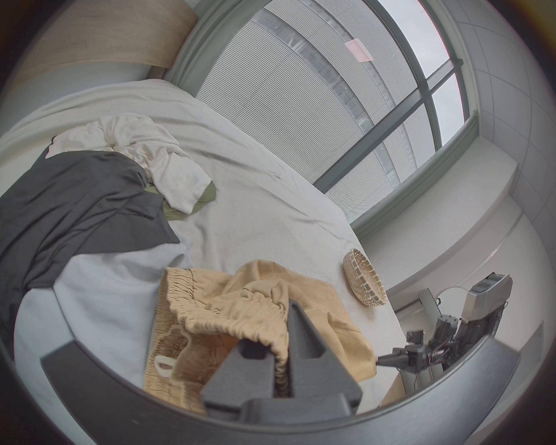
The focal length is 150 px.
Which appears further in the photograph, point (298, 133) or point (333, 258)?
point (298, 133)

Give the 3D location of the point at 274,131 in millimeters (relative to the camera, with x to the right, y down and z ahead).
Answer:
(-20, -734, 1090)

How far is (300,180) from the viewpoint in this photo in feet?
3.55

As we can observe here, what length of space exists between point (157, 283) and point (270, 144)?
124.8cm

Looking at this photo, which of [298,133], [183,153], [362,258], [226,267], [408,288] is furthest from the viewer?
[408,288]

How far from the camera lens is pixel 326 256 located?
0.55m

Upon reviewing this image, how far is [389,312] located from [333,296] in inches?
31.11

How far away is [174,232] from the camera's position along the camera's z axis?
0.21m

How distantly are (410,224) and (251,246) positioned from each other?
6.836 ft

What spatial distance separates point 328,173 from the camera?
4.635 feet

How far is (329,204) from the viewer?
1.32 m

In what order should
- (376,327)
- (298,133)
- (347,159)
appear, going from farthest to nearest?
(347,159) → (298,133) → (376,327)

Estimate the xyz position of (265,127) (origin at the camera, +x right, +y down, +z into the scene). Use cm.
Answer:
(-9.3, -74.8, 106.0)

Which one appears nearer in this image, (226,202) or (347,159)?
(226,202)

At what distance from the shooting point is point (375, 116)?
1062mm

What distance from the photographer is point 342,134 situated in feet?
3.88

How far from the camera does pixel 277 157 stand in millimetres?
1077

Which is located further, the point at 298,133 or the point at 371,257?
the point at 371,257

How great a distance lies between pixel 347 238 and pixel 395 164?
3.765 feet

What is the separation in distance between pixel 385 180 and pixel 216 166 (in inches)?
69.17

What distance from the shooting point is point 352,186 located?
4.769 feet

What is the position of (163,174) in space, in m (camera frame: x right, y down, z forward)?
(-0.205, -0.087, 0.223)
